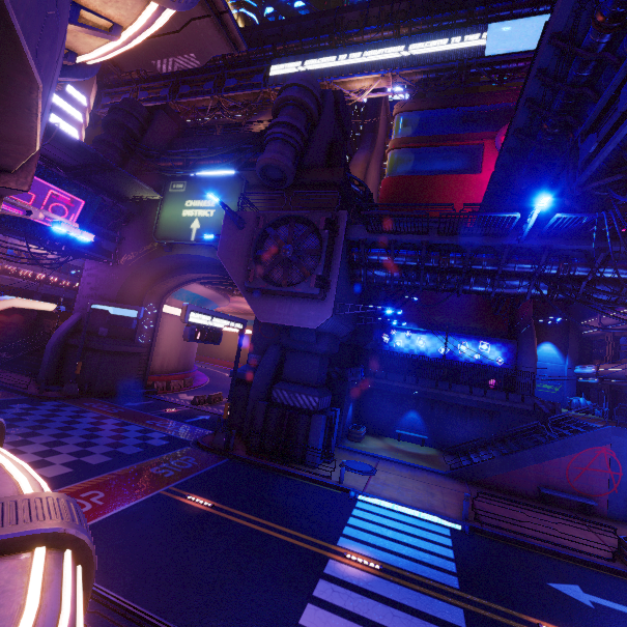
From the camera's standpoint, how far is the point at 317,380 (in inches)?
758

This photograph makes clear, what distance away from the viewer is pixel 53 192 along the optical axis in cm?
2171

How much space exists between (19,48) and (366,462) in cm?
2167

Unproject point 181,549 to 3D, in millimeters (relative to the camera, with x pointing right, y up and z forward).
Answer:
(-3819, -6839, 9614)

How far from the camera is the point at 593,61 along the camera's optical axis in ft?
38.5

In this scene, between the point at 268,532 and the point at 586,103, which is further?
the point at 586,103

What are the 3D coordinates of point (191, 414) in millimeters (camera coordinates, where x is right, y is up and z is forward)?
(-9486, -7767, 25619)

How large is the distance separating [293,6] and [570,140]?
91.5 m

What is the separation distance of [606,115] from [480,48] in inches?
1284

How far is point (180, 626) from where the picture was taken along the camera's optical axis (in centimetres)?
713

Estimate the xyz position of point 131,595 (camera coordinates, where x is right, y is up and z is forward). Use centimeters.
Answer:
(-425, -655, 771)

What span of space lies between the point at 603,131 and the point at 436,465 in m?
19.0

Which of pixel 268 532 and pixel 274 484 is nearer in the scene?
pixel 268 532

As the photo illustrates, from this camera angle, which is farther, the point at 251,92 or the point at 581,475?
the point at 251,92

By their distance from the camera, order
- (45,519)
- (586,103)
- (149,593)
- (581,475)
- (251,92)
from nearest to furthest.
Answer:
1. (45,519)
2. (149,593)
3. (586,103)
4. (581,475)
5. (251,92)

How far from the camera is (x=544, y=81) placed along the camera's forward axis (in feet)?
43.6

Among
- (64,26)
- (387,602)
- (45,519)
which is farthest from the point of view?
(387,602)

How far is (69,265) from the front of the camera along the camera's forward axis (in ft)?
153

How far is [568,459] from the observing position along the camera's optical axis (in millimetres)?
18368

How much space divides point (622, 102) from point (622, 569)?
16.1m

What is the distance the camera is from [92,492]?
11.9 m

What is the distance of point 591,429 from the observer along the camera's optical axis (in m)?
18.4

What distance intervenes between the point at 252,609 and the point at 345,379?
53.7ft
